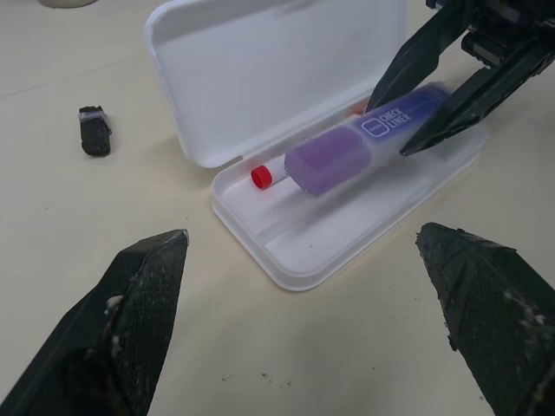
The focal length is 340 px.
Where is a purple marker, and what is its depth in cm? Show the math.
Pixel: (365, 143)
Endpoints: (344, 122), (366, 170)
Apparent size = √((366 − 344)² + (170 − 122)²) = 53 px
Actual size ≈ 2.6 cm
Depth = focal length × actual size / apparent size = 340 × 2.6 / 53 = 16.7 cm
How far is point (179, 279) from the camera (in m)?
0.098
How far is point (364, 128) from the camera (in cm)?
16.6
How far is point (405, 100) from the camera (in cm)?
18.1
